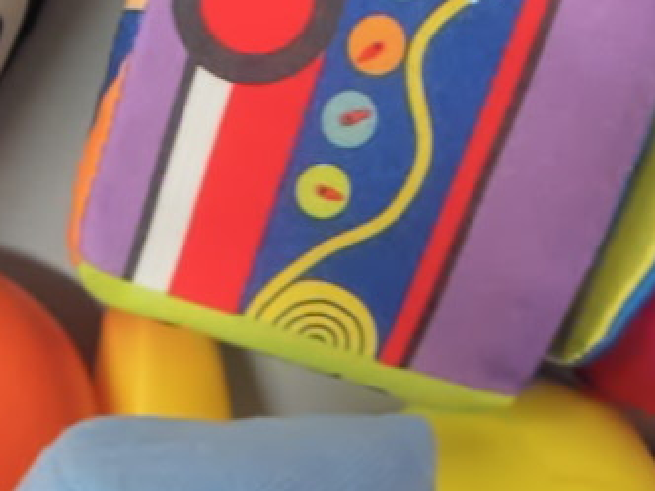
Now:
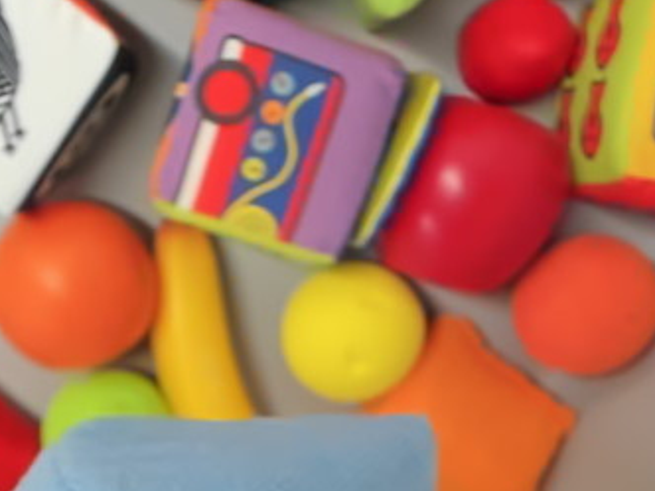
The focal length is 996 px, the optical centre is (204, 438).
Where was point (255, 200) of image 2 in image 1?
[326, 267]
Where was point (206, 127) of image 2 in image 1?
[205, 86]
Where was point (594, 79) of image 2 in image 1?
out of view
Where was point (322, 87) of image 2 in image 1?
out of view
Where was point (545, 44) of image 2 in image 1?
out of view
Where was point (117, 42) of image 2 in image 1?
out of view
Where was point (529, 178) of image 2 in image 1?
out of view
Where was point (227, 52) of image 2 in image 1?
out of view
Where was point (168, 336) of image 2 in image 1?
out of view
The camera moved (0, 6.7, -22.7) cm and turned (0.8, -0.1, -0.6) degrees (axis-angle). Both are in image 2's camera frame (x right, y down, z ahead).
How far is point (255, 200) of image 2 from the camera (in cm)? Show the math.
Same point in image 1: (326, 267)
Lens distortion: small
With the camera's turn undone = (326, 267) rotated by (-0.8, 0.1, 0.6) degrees = (329, 283)
Disparity in y = 283 - 200 = 83 px
Pixels from centre = 283 - 438 = -155 px
Depth = (focal length · move down - pixels from centre · move ahead) / disparity = (996 · 6.7 - (-155) · (-22.7)) / 83 = (6673.2 - 3518.5) / 83 = 3154.7 / 83 = 38.0 cm
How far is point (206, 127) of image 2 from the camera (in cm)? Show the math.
Same point in image 1: (205, 86)
Lens distortion: small
With the camera's turn undone = (205, 86) rotated by (-0.8, 0.1, 0.6) degrees = (210, 102)
Disparity in y = 102 - 127 = -25 px
Pixels from centre = 102 - 438 = -336 px
Depth = (focal length · move down - pixels from centre · move ahead) / disparity = (996 · 6.7 - (-336) · (-22.7)) / (-25) = (6673.2 - 7627.2) / (-25) = -954 / (-25) = 38.2 cm
